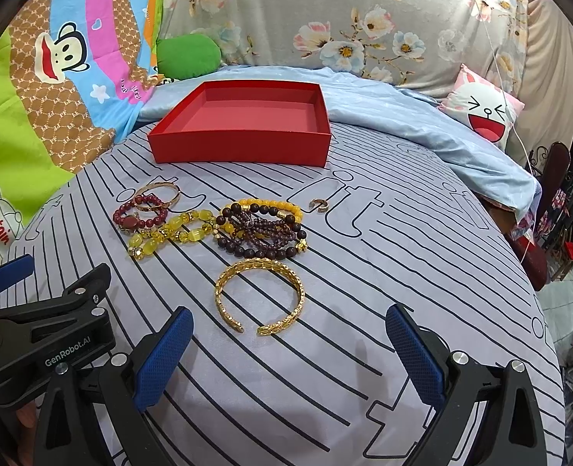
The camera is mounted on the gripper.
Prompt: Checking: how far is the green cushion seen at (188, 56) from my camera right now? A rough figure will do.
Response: 0.80 m.

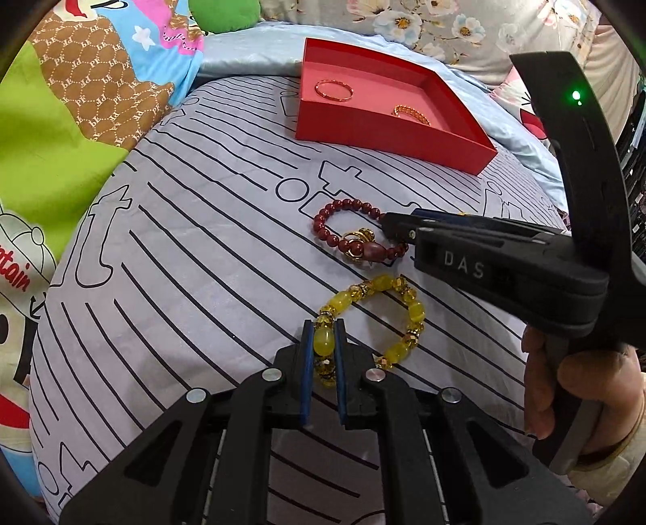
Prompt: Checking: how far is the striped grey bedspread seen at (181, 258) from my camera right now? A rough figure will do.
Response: 0.13 m.

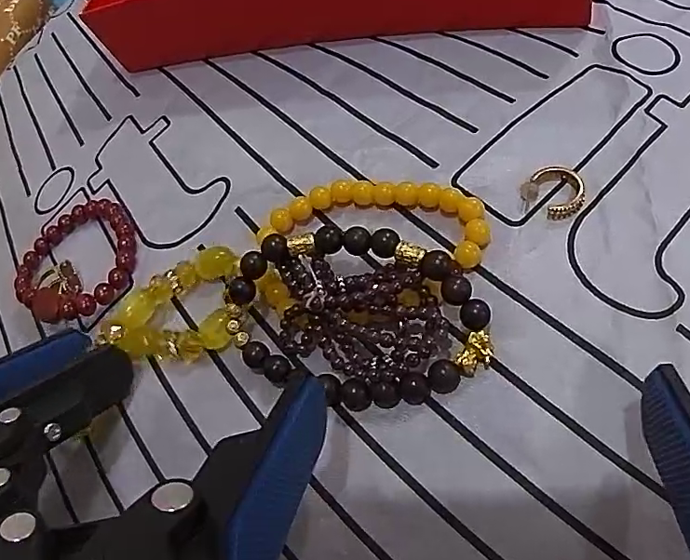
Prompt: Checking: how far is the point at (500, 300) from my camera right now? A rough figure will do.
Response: 0.15 m.

